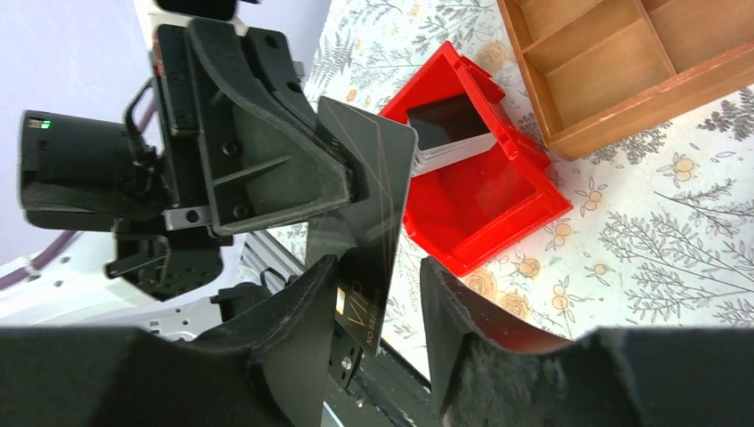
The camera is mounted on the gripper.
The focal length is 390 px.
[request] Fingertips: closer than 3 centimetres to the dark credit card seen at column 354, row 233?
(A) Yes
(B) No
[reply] A
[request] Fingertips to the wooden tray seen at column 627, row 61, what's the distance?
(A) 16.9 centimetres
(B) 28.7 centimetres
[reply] B
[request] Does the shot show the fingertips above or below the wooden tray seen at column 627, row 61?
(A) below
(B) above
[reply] A
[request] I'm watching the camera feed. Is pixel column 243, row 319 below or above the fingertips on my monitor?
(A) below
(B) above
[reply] A
